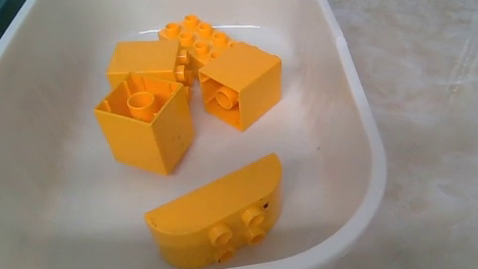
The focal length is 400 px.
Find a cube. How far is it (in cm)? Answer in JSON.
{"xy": [145, 120], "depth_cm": 19.6}
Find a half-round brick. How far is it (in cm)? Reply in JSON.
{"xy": [214, 215], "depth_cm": 16.4}
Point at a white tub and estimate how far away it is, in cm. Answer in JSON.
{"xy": [361, 128], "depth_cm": 15.9}
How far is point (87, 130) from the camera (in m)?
0.233
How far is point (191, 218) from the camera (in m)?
0.163
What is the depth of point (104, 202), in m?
0.202
